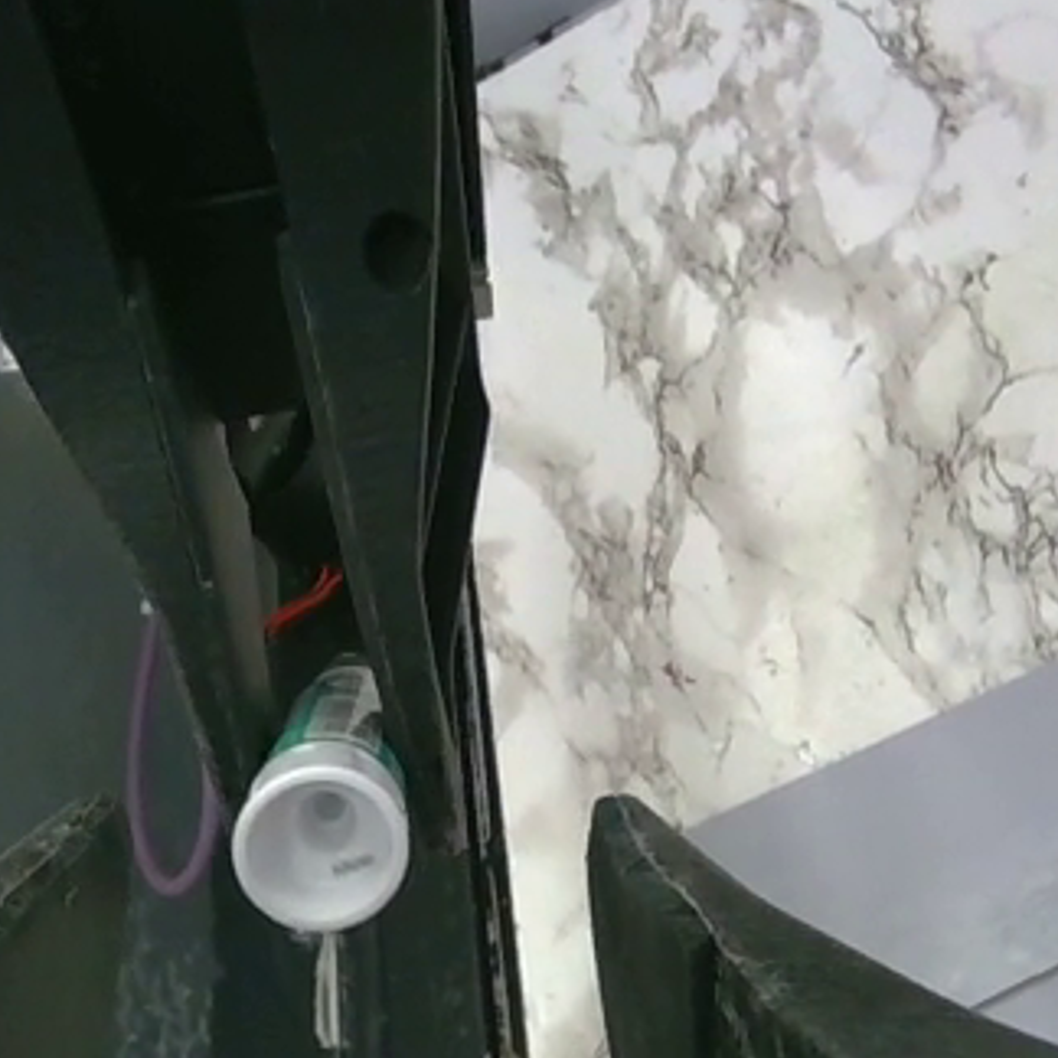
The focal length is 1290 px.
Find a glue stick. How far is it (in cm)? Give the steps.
Pixel: (318, 844)
Edge pixels: (249, 795), (403, 795)
Apparent size = 403 − 249 = 154 px
Actual size ≈ 1.8 cm
Distance = focal length × actual size / apparent size = 1290 × 1.8 / 154 = 15.1 cm
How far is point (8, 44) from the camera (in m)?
0.13
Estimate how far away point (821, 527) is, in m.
0.45
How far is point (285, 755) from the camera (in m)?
0.16
